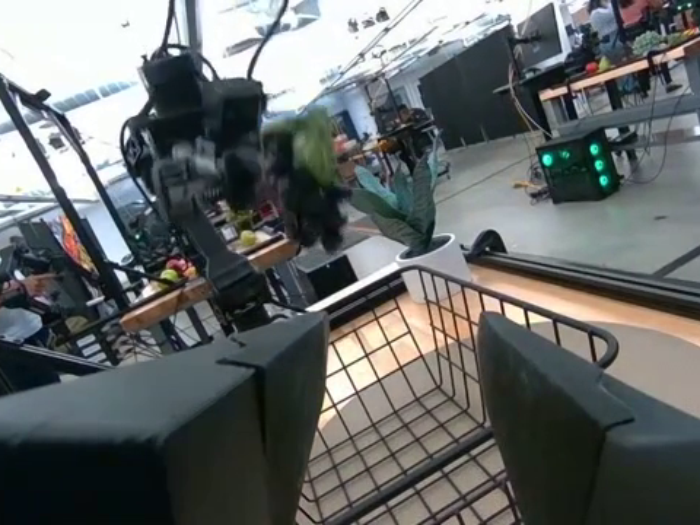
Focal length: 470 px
<question>I'd like the distance from the camera to the surface at 411,222. Use m.</question>
<answer>0.74</answer>
<question>Compute the depth of the surface at 655,248 in camera coordinates. Use m.</question>
<answer>2.99</answer>
<question>How far is the surface at 411,222 from the surface at 678,318? Use m.</question>
<answer>0.39</answer>
<question>which is nearer, the surface at 508,184 or the surface at 678,318</question>
<answer>surface at 678,318</answer>
